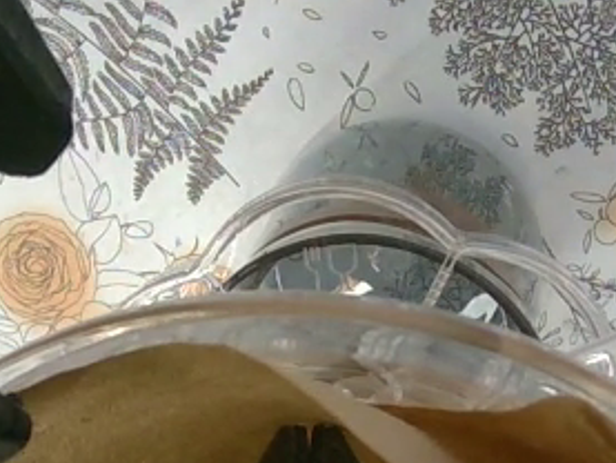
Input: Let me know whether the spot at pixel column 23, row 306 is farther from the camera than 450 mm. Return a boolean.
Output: False
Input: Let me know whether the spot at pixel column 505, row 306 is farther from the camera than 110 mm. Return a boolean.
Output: True
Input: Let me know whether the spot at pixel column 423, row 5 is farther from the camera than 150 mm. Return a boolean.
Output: True
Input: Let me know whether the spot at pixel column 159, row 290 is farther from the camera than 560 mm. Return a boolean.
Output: False
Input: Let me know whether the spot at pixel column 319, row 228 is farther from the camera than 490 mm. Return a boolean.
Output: False
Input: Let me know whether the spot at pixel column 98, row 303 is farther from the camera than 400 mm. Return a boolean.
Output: False
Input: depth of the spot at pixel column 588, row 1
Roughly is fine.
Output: Approximately 259 mm
